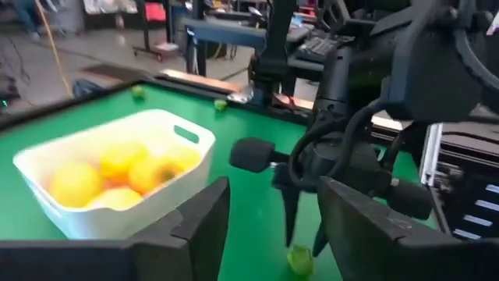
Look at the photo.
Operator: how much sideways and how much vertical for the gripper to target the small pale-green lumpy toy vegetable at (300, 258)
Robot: right 4.1 cm, down 15.0 cm
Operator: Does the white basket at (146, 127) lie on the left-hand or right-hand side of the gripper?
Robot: left
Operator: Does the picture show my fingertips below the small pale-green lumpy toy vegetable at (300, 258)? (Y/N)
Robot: N
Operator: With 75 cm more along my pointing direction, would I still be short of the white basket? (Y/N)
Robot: N
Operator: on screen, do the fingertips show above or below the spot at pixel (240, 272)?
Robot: above
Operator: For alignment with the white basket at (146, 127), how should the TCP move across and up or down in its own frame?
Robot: left 19.4 cm, down 6.8 cm
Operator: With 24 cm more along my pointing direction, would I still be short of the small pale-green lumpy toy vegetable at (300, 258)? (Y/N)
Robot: N
